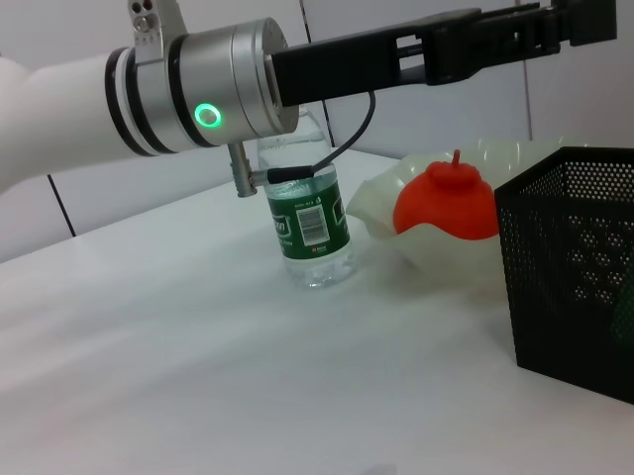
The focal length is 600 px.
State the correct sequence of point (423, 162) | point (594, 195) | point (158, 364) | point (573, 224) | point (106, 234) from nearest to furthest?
point (573, 224), point (594, 195), point (158, 364), point (423, 162), point (106, 234)

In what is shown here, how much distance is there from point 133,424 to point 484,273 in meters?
0.261

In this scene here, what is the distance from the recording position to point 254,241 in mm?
640

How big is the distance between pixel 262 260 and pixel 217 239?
106mm

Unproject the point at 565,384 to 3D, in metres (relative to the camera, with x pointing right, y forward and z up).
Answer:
(0.131, 0.328, -0.079)

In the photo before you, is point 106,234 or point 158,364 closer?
point 158,364

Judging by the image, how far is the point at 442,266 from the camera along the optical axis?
1.480 feet

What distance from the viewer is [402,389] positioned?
355 millimetres

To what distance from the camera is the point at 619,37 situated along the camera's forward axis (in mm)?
483

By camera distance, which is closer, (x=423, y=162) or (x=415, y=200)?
(x=415, y=200)

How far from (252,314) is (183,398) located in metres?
0.106

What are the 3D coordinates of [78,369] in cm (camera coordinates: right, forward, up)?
(-18.8, 46.6, -10.1)

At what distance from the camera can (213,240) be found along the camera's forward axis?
0.672 m

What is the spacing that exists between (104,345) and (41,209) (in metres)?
0.376

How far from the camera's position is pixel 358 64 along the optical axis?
293 mm

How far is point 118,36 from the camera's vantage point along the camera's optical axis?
2.544 ft

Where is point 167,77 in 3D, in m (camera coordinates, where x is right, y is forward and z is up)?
(-0.080, 0.309, 0.083)

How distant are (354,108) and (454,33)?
0.601m

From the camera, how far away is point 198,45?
310mm

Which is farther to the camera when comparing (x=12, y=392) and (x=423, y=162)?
(x=423, y=162)

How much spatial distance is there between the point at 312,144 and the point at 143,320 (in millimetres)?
214

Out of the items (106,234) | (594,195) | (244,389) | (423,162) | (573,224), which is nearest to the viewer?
(573,224)

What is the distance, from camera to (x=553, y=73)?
550 millimetres
